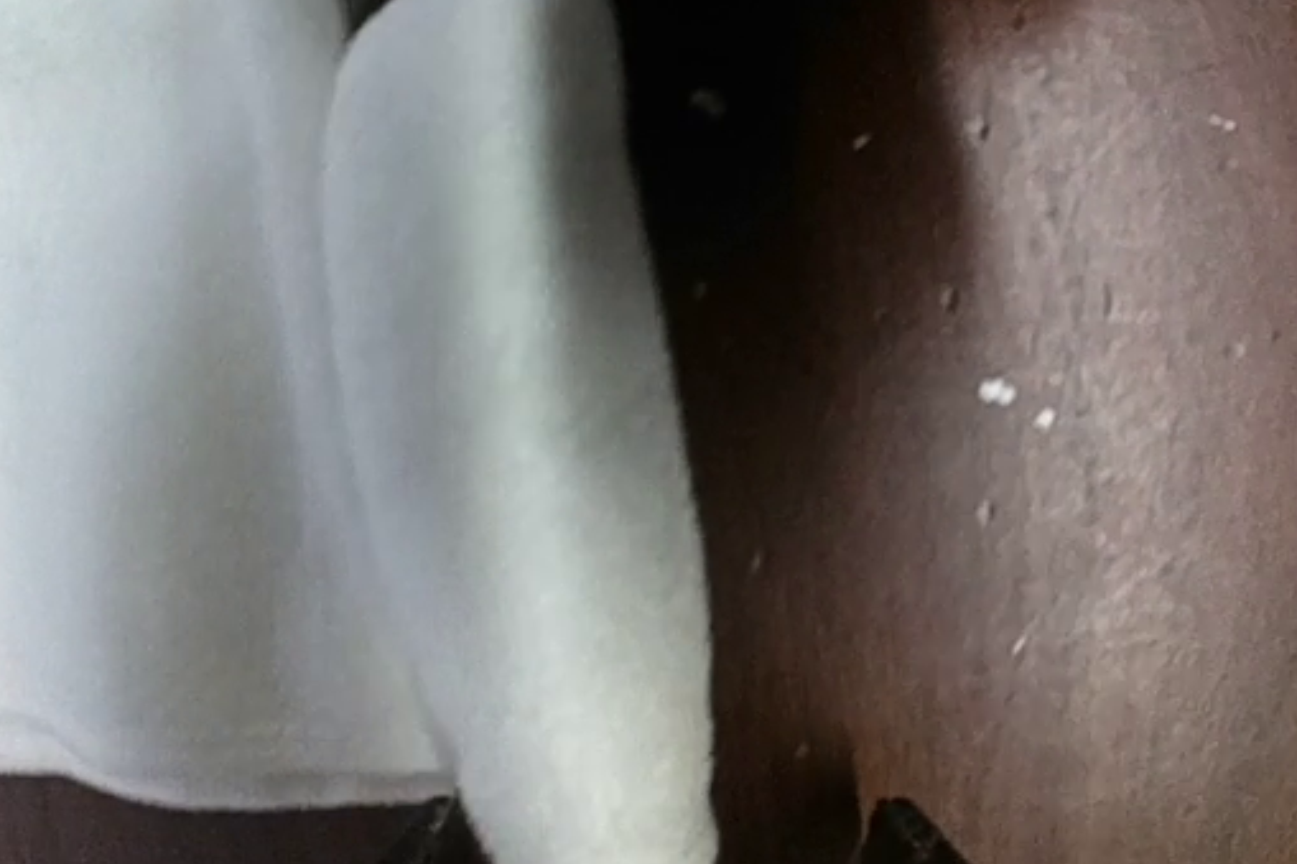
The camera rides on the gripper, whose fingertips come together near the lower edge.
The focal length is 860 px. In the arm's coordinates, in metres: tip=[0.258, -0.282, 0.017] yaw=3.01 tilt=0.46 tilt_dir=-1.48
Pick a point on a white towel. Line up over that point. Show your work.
White towel: pixel (256, 477)
Spot straight below the gripper: (675, 811)
Gap right in the image ≈ -0.052 m
Gap up in the image ≈ 0.044 m
Image right, in the arm's axes = (cos(yaw), sin(yaw)) = (cos(3.01), sin(3.01)) = (-0.991, 0.131)
Image up, in the arm's axes = (-sin(yaw), cos(yaw)) = (-0.131, -0.991)
Move = gap right * image right + gap up * image up = -0.052 * (-0.991, 0.131) + 0.044 * (-0.131, -0.991) = (0.046, -0.050) m
Target = tip + move = (0.258, -0.282) + (0.046, -0.050) = (0.304, -0.332) m
Distance to move = sqrt(0.046^2 + (-0.050)^2) = 0.068 m
Lined up already (within 0.02 m)? 0.068 >= 0.02, so no
